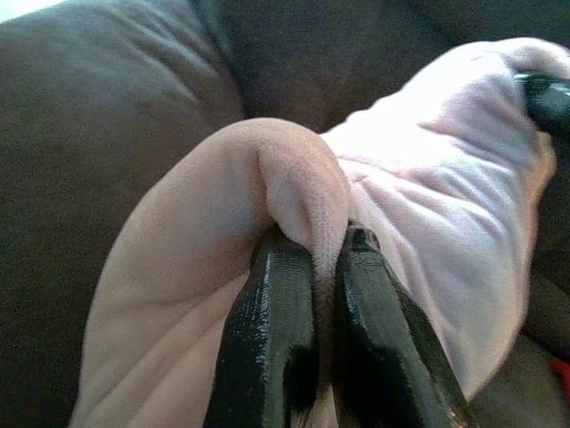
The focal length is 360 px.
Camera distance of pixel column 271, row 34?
Around 47.6cm.
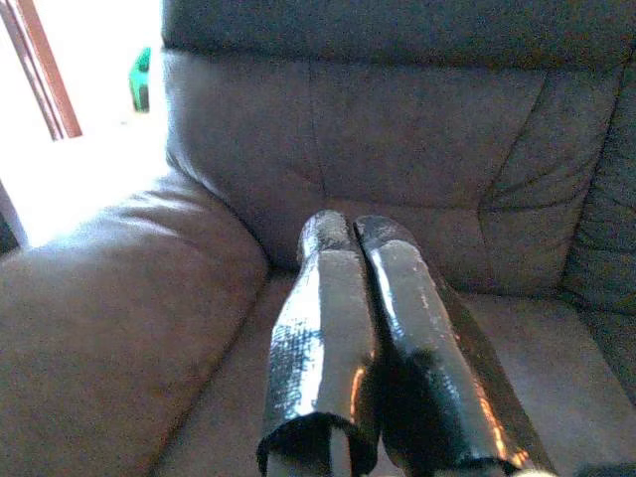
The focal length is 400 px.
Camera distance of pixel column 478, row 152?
Around 53.7cm.
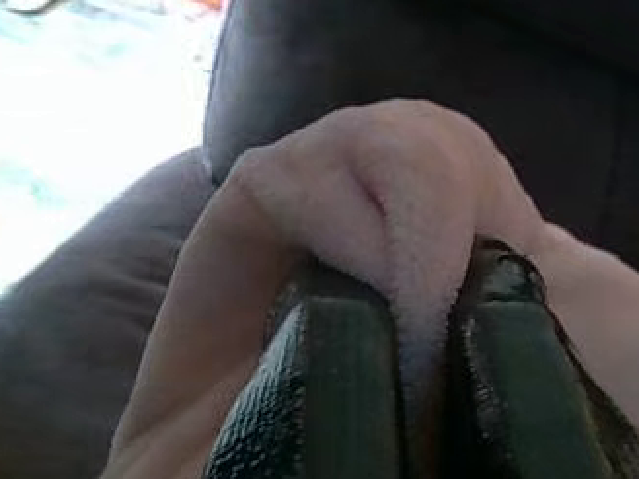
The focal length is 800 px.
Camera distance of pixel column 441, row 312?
Around 7.8cm.
